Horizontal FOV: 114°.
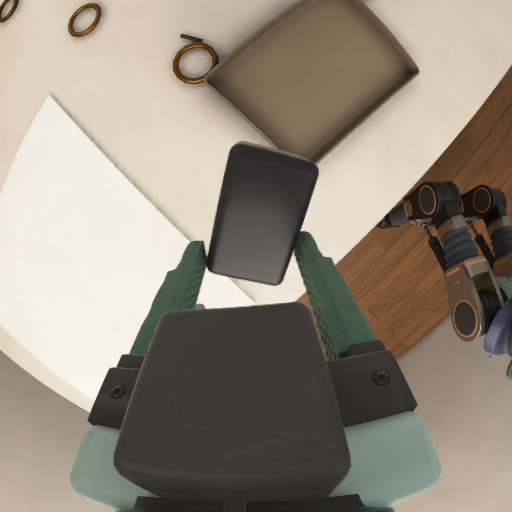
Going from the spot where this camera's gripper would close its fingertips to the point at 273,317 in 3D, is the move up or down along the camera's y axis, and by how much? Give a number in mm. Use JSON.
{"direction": "down", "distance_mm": 17}

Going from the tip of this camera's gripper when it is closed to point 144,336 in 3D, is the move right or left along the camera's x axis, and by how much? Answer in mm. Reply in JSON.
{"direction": "left", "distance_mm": 38}

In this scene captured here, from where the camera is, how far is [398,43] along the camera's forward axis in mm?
203

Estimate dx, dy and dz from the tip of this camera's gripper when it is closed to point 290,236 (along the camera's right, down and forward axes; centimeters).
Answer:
(2.4, -0.5, -2.5)

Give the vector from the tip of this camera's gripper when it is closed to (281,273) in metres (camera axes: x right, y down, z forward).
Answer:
(0.020, 0.016, -0.013)

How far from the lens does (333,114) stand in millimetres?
268

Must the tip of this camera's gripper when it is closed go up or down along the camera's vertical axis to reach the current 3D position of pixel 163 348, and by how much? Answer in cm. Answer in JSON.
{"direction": "down", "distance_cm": 2.2}

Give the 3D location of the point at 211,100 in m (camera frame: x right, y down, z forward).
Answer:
(-0.052, -0.181, 0.259)

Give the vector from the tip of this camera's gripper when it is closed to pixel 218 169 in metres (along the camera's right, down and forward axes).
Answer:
(-0.041, -0.099, 0.129)

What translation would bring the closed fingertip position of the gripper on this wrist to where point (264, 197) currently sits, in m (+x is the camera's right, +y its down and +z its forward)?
(0.009, -0.025, -0.035)

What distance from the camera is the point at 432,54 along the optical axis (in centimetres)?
22.1

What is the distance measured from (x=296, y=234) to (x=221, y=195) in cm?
4.7

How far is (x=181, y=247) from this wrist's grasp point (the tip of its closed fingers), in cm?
19.4

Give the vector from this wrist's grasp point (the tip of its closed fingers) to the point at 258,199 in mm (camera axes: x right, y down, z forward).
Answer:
(5, -24, -35)

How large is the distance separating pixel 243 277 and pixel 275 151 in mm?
76

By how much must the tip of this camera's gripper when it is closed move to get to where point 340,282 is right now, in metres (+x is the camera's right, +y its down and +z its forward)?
(0.041, 0.017, -0.060)

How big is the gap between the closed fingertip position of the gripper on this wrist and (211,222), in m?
0.172

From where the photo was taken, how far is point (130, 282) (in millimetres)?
359

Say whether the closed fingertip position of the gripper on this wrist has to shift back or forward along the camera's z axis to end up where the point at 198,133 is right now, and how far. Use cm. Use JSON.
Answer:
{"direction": "forward", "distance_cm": 10.8}

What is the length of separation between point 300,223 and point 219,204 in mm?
46
